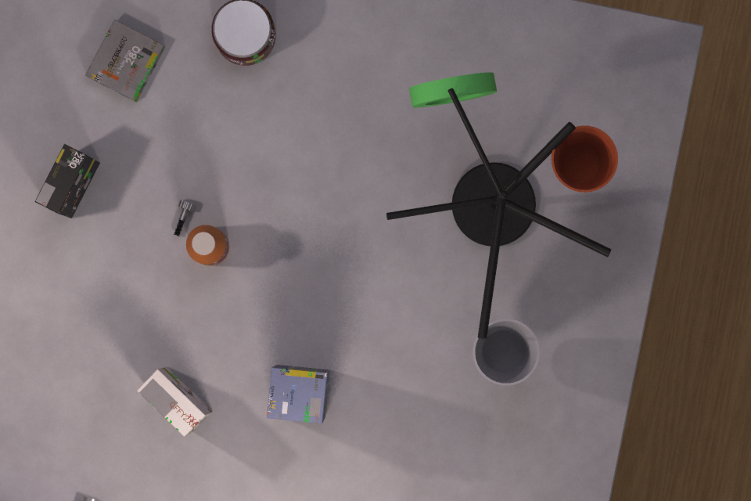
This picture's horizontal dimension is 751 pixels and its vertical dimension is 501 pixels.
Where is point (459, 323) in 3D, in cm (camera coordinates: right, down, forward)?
(11.5, 10.0, 372.0)

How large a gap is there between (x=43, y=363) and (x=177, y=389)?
258 millimetres

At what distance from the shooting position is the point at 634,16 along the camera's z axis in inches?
146.90

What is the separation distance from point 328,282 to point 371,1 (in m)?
0.389

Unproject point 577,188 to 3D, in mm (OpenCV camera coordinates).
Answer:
(259, -80, 3477)

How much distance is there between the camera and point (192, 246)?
11.794ft

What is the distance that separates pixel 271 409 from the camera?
350.9 centimetres

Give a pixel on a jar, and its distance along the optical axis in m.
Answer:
(243,32), 3.634 m

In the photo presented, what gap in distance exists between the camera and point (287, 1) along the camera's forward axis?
12.243ft

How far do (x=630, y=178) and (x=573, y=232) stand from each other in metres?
0.220

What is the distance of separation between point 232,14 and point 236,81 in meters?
0.126

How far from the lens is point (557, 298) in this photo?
3.721 m

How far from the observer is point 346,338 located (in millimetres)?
3720

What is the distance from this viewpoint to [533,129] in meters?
3.727

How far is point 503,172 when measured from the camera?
371.2cm
